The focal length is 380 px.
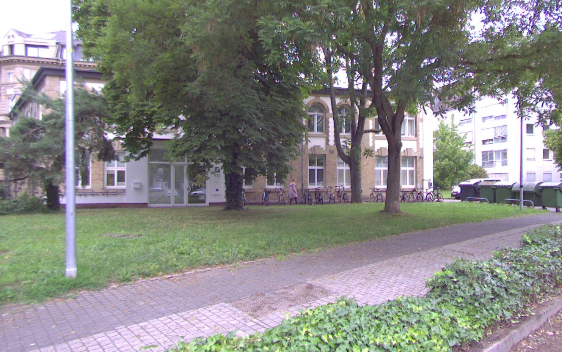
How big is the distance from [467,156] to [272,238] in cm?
3860

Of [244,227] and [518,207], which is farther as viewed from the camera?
[518,207]

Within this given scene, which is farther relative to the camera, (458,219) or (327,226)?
(458,219)

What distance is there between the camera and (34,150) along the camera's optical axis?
653 inches

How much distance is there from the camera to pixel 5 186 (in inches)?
700

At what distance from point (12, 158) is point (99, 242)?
34.5ft

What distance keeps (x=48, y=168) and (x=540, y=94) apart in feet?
59.9

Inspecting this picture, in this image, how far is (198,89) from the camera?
930 cm

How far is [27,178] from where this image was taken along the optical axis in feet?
52.5

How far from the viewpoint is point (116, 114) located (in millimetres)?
16177

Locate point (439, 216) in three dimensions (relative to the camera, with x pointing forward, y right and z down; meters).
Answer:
(12.66, 5.48, 1.34)

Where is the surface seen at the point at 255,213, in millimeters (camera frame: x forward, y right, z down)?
(15033, -988, 1447)

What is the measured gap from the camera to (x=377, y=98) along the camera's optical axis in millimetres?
10621

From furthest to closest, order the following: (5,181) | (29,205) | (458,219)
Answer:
(29,205) → (5,181) → (458,219)

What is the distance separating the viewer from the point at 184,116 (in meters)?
11.1

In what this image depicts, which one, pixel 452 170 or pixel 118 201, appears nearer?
pixel 118 201

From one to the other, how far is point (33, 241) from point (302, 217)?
7.44 m

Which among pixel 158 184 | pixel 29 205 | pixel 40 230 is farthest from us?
pixel 158 184

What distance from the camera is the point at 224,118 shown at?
433 inches

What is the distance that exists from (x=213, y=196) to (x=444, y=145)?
96.6 feet

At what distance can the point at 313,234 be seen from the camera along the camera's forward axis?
8631mm

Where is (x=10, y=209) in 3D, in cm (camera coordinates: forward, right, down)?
(1695, -1158, 138)

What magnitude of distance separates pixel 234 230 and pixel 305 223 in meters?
2.50
